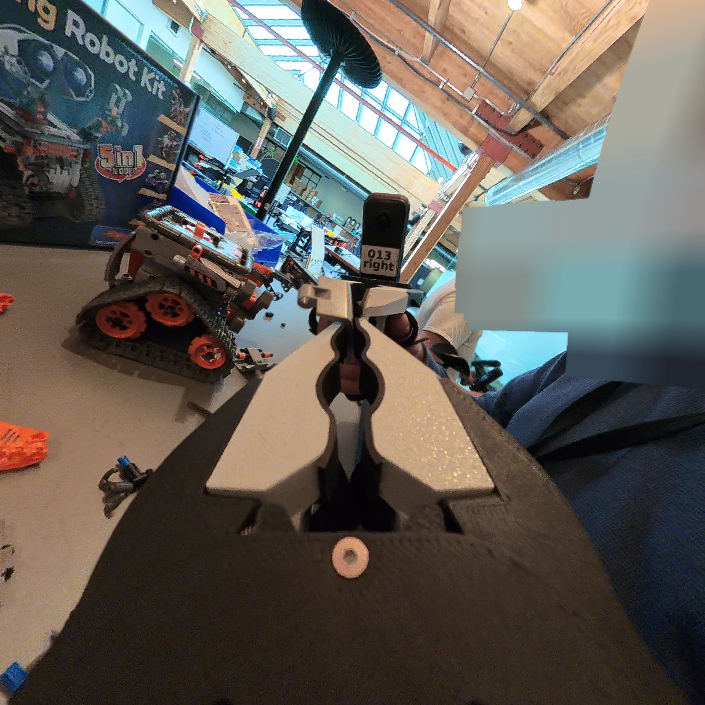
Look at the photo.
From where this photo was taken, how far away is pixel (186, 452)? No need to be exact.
I'd estimate 7 centimeters.
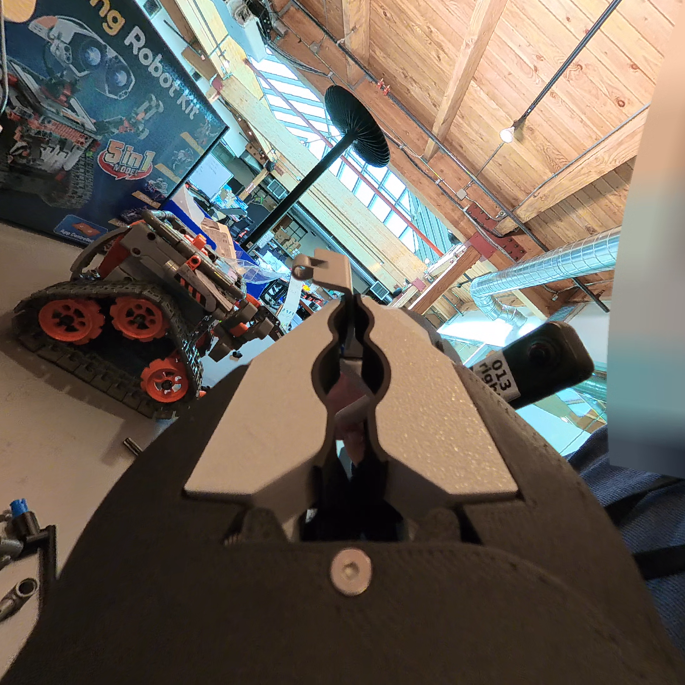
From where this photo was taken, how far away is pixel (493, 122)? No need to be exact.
I'd estimate 313 centimeters.
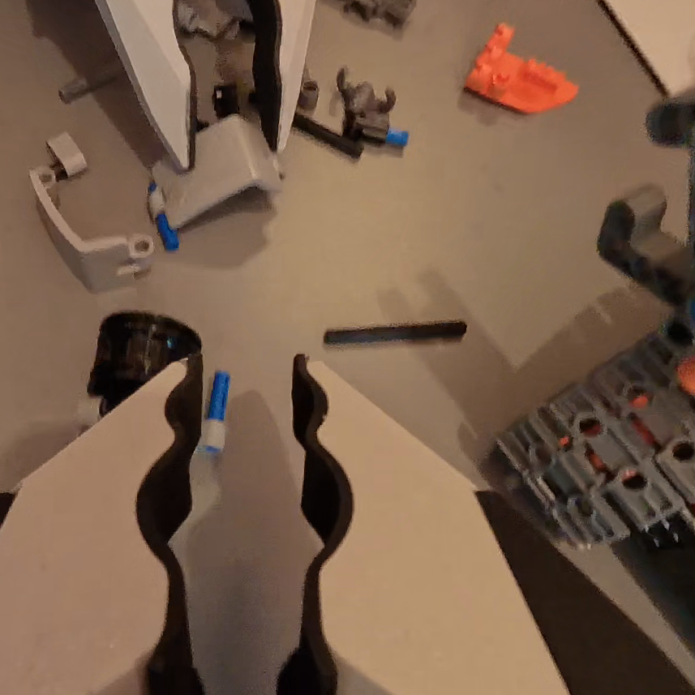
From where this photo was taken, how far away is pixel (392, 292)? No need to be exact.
I'd estimate 23 centimeters.
